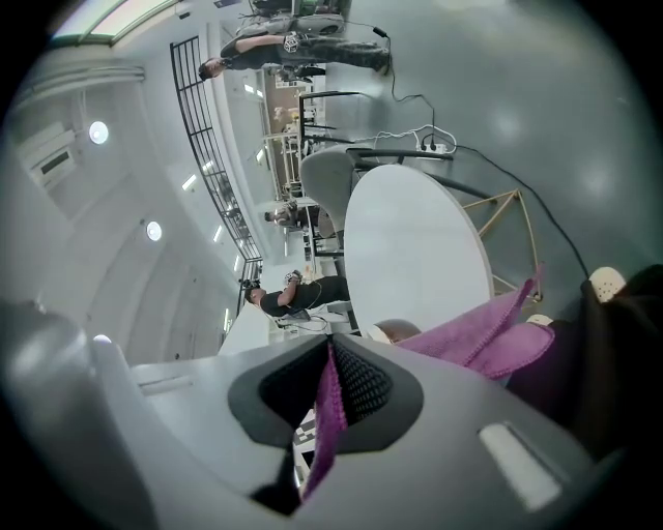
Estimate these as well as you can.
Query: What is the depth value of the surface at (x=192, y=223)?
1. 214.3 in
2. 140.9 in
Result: 2
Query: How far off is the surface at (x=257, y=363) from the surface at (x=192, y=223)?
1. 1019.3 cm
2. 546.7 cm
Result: 2
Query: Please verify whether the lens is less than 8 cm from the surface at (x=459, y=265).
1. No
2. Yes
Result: 1
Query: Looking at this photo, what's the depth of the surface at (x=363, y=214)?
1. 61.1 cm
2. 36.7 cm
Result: 2
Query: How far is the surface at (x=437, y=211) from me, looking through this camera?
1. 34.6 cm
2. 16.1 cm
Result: 2
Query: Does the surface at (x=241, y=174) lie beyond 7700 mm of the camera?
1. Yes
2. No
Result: 2
